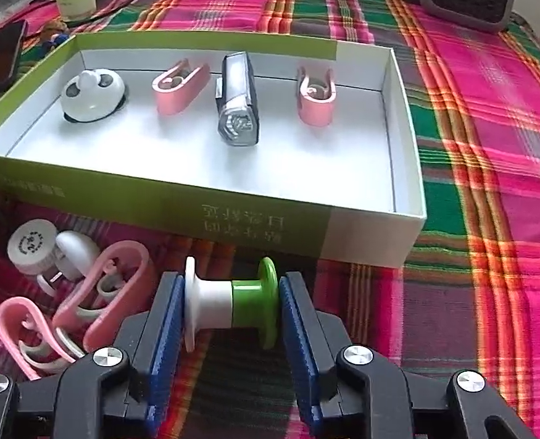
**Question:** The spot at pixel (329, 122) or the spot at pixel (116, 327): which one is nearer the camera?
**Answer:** spot at pixel (116, 327)

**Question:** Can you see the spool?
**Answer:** yes

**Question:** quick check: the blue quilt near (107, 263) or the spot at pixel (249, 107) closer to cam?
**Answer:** not visible

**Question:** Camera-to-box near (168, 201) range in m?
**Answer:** 0.151

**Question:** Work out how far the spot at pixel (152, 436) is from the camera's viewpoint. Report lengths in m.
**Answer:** 0.067

